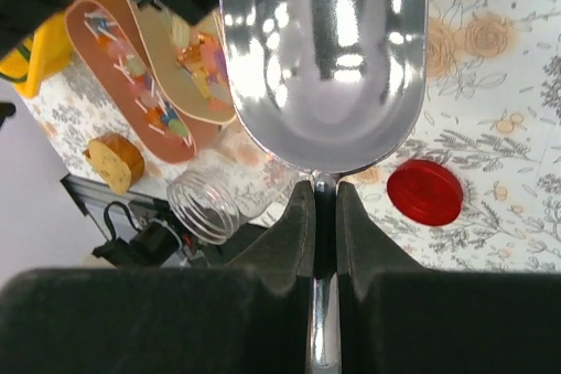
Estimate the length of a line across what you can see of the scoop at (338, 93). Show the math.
Real size ≈ 5.9 cm
Endpoints: (232, 93), (423, 93)
Size in the image = 423 − 232 = 191 px
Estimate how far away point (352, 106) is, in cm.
13.0
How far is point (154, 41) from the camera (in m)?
0.393
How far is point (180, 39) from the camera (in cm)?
39.0
